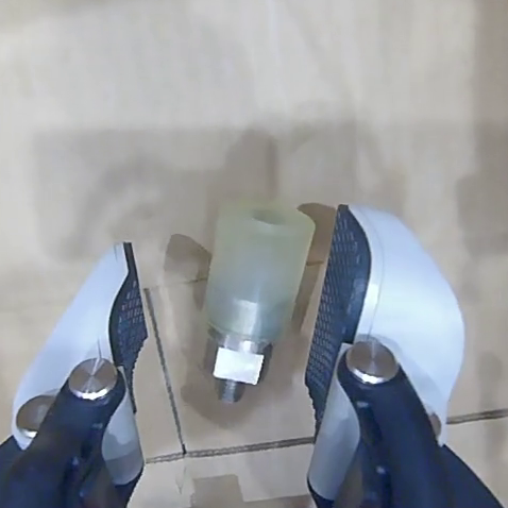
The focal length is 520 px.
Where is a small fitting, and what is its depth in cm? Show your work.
Location: (251, 306)
Opposite edges: (207, 285), (294, 307)
Size in pixels = sqrt((294 - 207)^2 + (307 - 285)^2) = 90 px
True size: about 2.4 cm
Depth = focal length * true size / size in pixels = 520 * 2.4 / 90 = 13.9 cm
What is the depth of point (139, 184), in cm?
15.1
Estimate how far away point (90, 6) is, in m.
0.137
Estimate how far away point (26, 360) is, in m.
0.167
